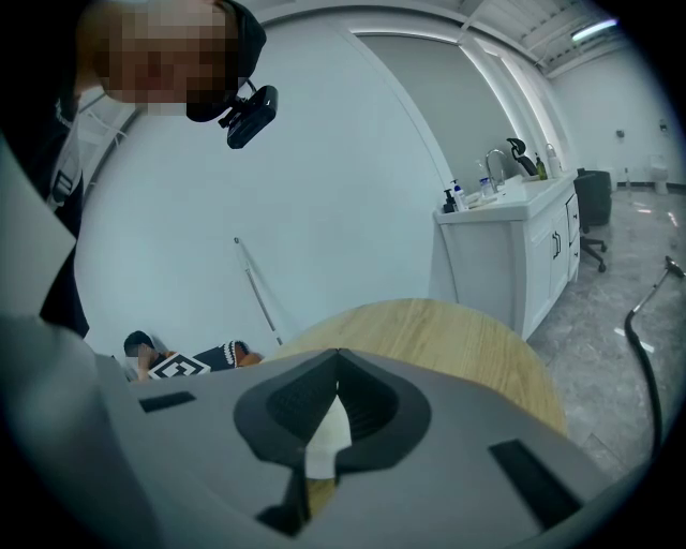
What's the depth to pixel (337, 277)? Answer: 80.5 cm
What's the camera's distance to pixel (206, 203)? Answer: 67.9 cm
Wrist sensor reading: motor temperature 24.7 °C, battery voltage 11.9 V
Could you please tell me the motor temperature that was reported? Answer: 24.7 °C
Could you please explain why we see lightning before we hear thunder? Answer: Light travels much faster than sound, so the flash reaches us first.
what is distance of the table @ (450, 332) to the camera Answer: 22.3 cm
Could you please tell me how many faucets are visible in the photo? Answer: One faucet.
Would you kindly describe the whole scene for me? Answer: This is a fisheye view of a bright room with white walls and a shiny grey floor, with a grey gripper in the foreground above a rounded wooden surface. A white cabinet with a basin and bottles stands on the right, with a black office chair beyond it. A person with a blurred face leans in at the upper left.
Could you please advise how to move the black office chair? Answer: Roll it gently on its wheels.
Figure out whether pixel (361, 318) or pixel (280, 331) is nearer the camera. Answer: Pixel (361, 318)
